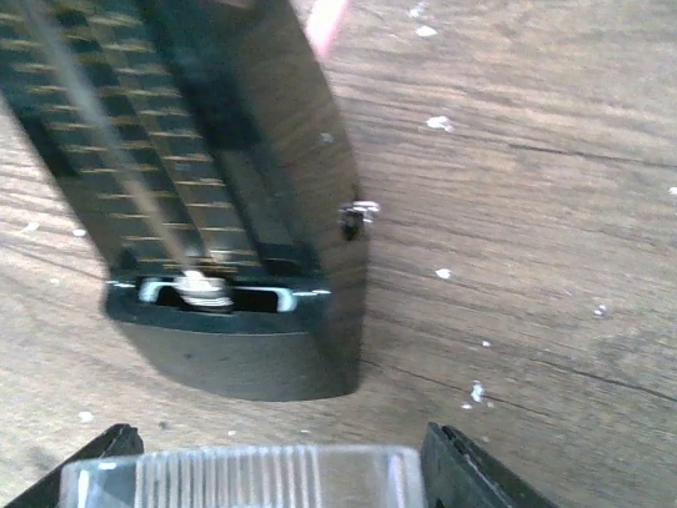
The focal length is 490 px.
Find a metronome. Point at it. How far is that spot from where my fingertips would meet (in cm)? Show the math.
Where the fingertips would meet: at (284, 456), depth ≈ 9.5 cm
Metronome: at (174, 105), depth ≈ 10.1 cm
Forward = object depth − fingertip depth = 10.1 − 9.5 = 0.6 cm
Right of the fingertips ≈ -2.3 cm
Down from the fingertips ≈ -7.1 cm
Total distance = √(forward² + right² + down²) = √(0.6² + (-2.3)² + (-7.1)²) = 7.5 cm
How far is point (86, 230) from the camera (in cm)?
15.5
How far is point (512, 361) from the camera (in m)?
0.196
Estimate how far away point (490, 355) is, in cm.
19.9
